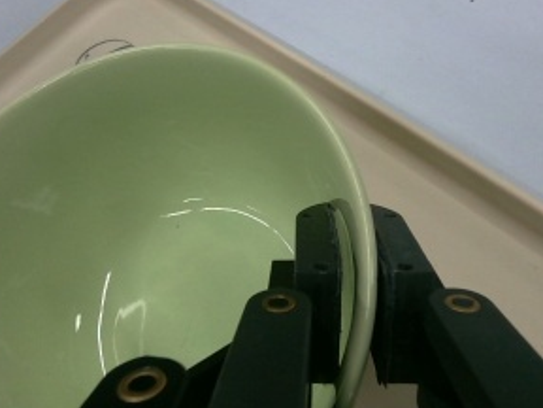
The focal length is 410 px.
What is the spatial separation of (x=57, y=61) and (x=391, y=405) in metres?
0.237

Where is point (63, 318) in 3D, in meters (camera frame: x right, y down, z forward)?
(-0.064, 0.036, 0.132)

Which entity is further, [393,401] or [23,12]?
[23,12]

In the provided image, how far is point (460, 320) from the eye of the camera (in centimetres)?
6.3

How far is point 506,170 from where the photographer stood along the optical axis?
0.423ft

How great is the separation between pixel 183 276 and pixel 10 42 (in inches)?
8.33

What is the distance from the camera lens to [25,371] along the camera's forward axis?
0.121m

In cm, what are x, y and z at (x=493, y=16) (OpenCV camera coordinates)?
(8.9, -7.5, 15.7)

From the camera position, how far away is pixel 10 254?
4.51 inches

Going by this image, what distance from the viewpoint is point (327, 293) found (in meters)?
0.073

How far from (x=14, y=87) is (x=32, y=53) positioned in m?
0.021

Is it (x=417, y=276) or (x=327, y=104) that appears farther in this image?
(x=327, y=104)

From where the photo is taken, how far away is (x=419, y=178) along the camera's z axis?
0.138 meters

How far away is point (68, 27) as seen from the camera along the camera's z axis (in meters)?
0.240

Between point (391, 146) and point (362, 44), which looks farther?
point (362, 44)

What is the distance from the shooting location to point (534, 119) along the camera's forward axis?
5.25 inches

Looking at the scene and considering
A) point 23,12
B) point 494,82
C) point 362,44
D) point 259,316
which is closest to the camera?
point 259,316

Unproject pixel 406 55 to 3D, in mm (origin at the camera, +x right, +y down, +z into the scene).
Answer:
(55, -60, 163)

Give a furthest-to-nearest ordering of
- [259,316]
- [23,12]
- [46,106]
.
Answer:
[23,12] → [46,106] → [259,316]

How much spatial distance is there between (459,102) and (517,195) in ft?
0.150

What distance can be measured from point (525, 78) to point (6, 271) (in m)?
0.176

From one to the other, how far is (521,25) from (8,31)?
284mm

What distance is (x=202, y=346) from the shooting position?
0.127m
